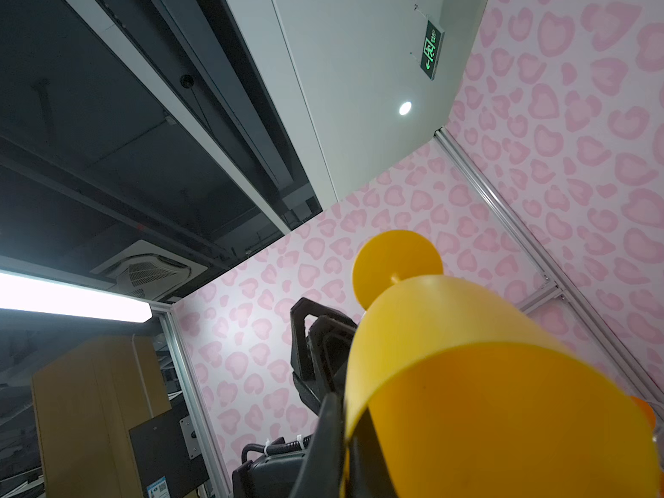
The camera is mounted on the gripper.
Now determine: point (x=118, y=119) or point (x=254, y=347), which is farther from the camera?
point (x=118, y=119)
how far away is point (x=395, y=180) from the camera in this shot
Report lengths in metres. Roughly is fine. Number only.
0.94
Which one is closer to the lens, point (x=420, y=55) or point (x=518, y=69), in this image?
point (x=518, y=69)
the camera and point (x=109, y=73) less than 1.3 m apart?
No.
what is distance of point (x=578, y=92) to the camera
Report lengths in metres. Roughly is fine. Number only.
0.51
